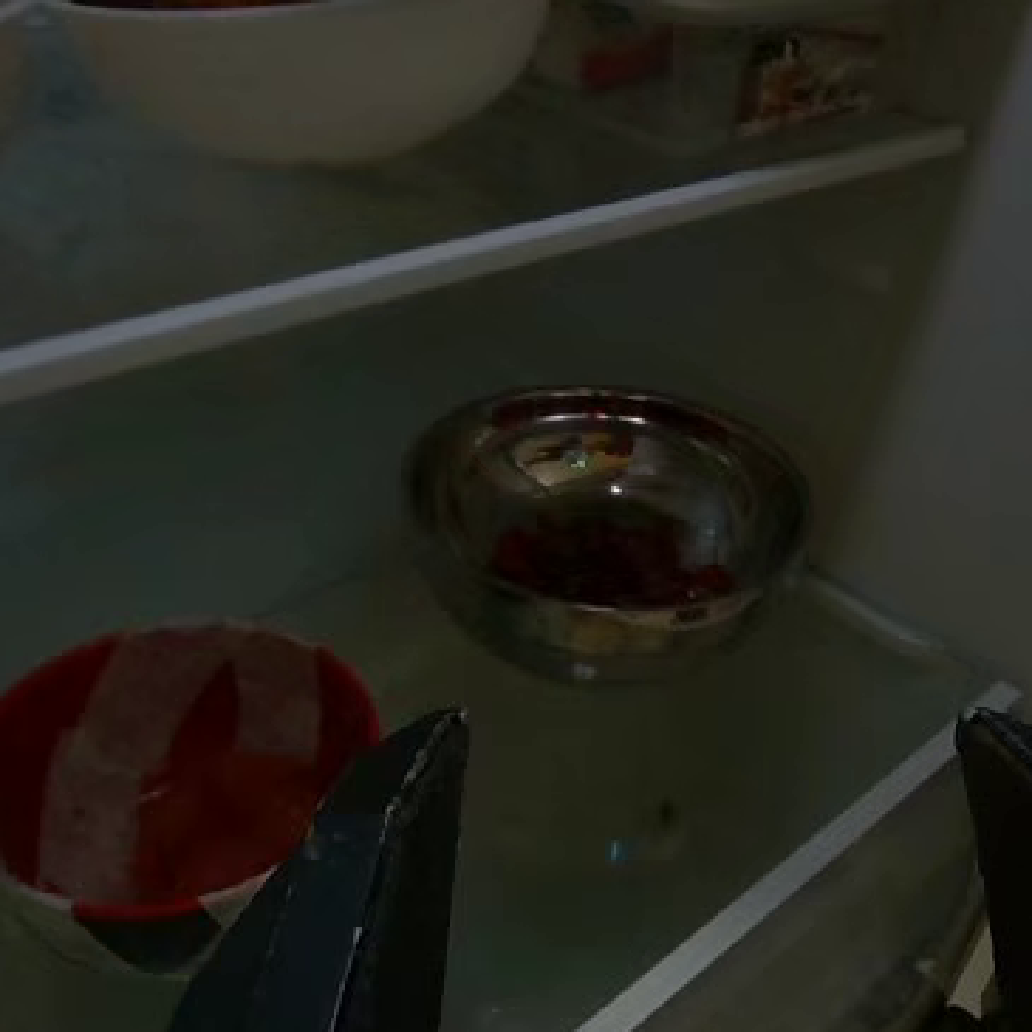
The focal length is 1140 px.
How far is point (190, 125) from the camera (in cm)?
30.7
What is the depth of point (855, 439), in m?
0.542
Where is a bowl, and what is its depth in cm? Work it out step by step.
Location: (612, 538)
Edge pixels: (419, 534), (804, 534)
Size in pixels = 804 − 419 = 385 px
Actual size ≈ 17.6 cm
Distance from the camera = focal length × actual size / size in pixels = 1140 × 17.6 / 385 = 52.1 cm
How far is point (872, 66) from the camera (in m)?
0.420
